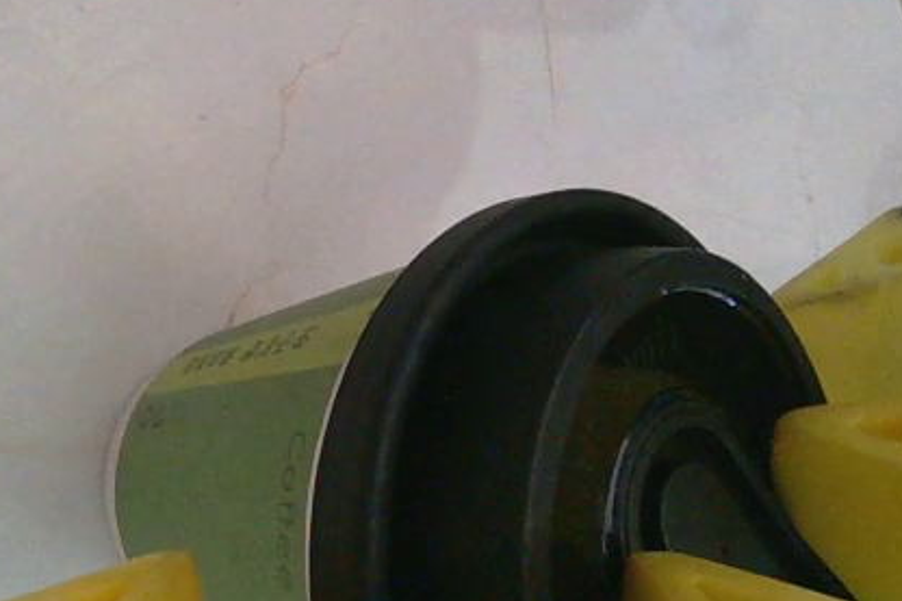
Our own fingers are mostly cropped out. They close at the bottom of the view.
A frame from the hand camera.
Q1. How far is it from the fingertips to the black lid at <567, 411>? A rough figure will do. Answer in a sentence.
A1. From the end effector fingertips to the black lid at <567, 411> it is 28 millimetres.

